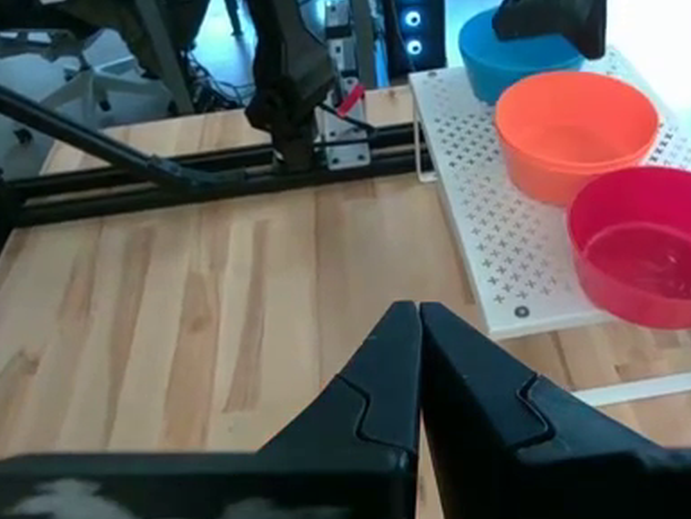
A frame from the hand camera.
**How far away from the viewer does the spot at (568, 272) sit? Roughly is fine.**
40 cm.

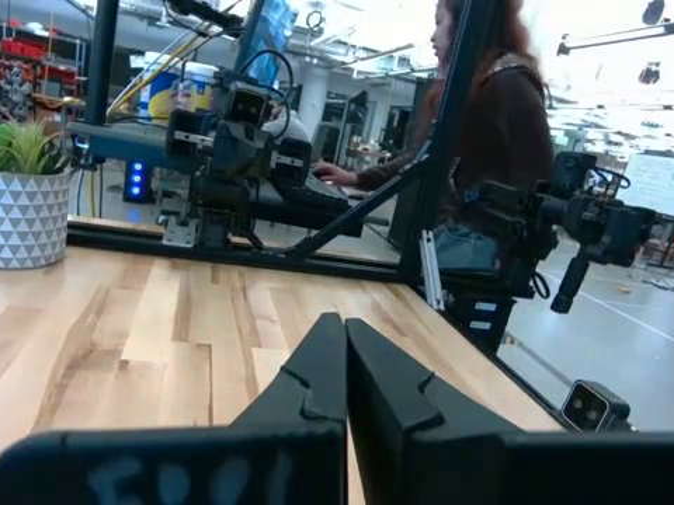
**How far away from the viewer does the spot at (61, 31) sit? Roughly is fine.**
374 cm.

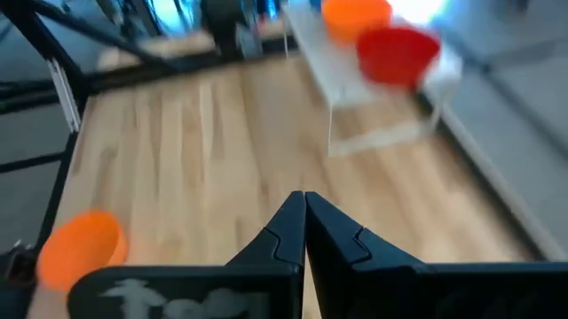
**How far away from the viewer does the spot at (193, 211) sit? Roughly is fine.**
50 cm.

